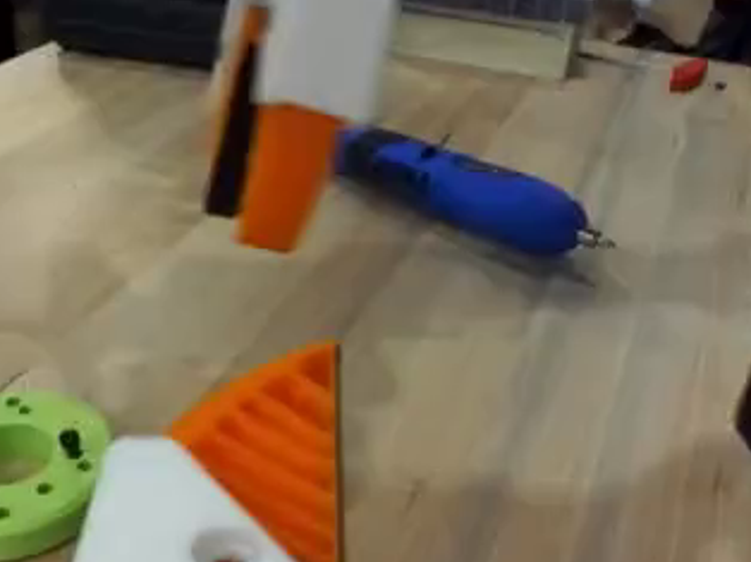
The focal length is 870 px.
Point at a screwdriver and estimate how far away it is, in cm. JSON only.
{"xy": [479, 194], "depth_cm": 55.7}
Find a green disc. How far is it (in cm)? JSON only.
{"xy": [1, 462], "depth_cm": 38.6}
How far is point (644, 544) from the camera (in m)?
0.372
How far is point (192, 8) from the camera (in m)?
0.777
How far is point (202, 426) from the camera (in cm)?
17.2
